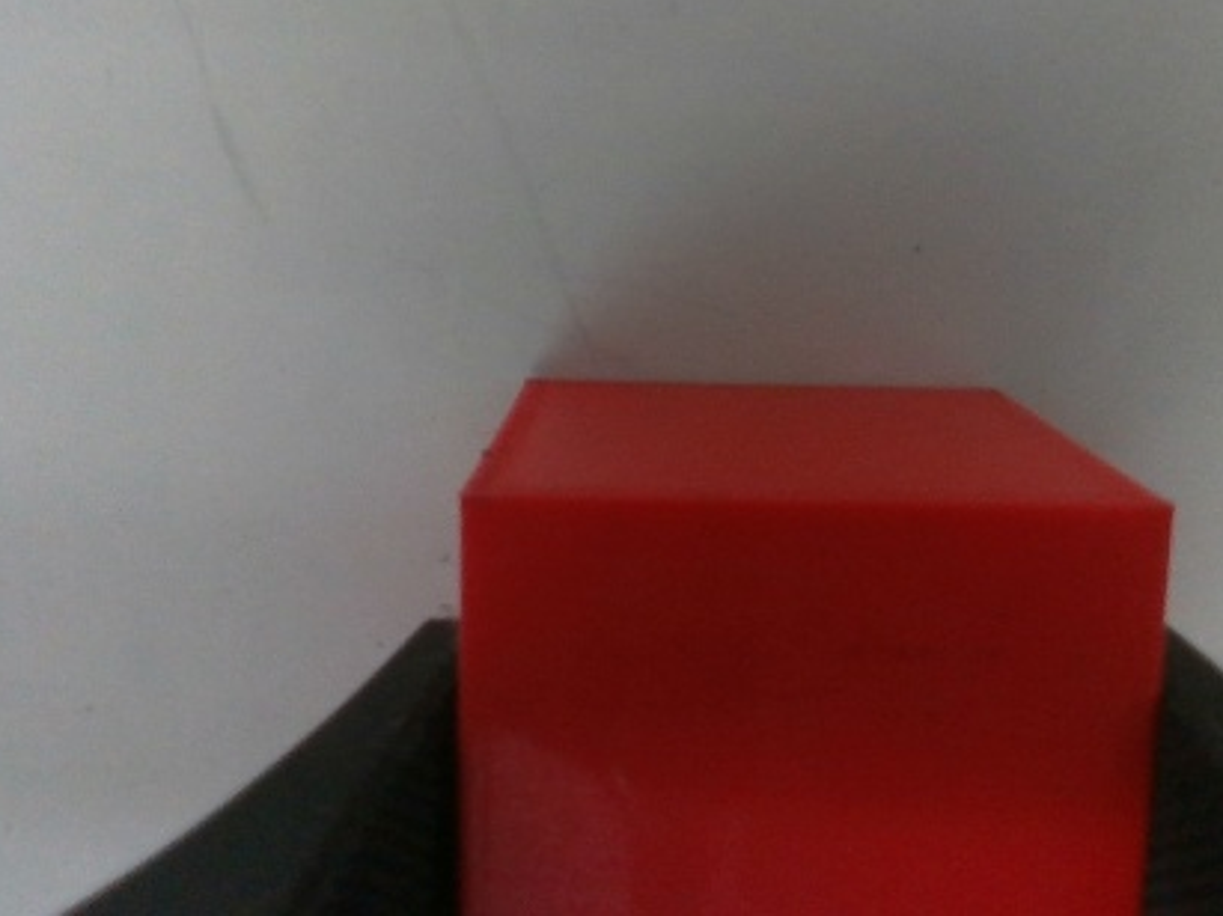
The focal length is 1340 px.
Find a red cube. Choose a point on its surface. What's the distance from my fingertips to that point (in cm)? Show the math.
Where the fingertips would meet: at (781, 736), depth ≈ 11.9 cm
Red cube: at (813, 587), depth ≈ 10.0 cm
Ahead = object depth - fingertip depth = 10.0 - 11.9 = -1.9 cm
Right of the fingertips ≈ 0.1 cm
Down from the fingertips ≈ -1.6 cm
Distance = sqrt(ahead^2 + right^2 + down^2) = sqrt((-1.9)^2 + 0.1^2 + (-1.6)^2) = 2.5 cm
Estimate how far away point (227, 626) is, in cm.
14.4
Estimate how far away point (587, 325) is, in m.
0.141
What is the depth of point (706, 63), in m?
0.137
